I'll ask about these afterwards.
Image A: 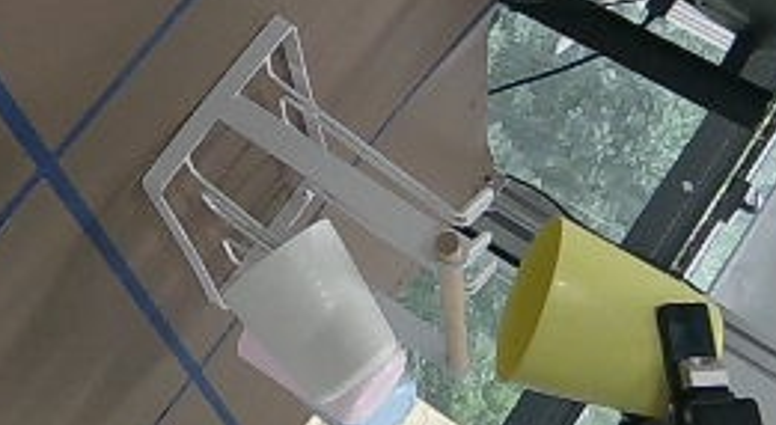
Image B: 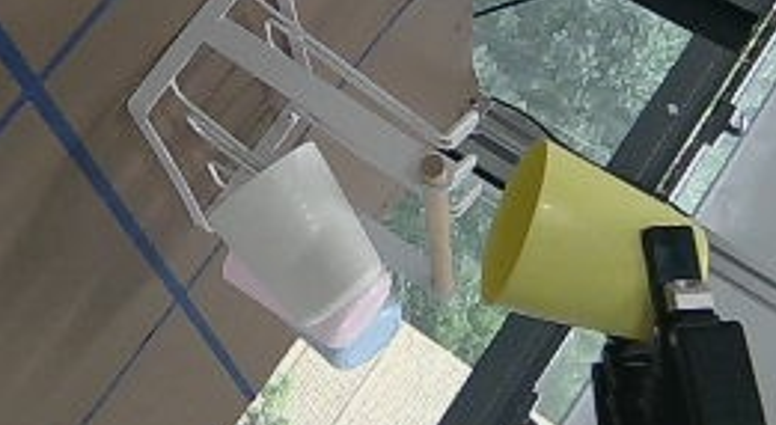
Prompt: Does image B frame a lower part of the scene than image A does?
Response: yes

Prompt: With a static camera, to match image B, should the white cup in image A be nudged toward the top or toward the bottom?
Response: toward the top

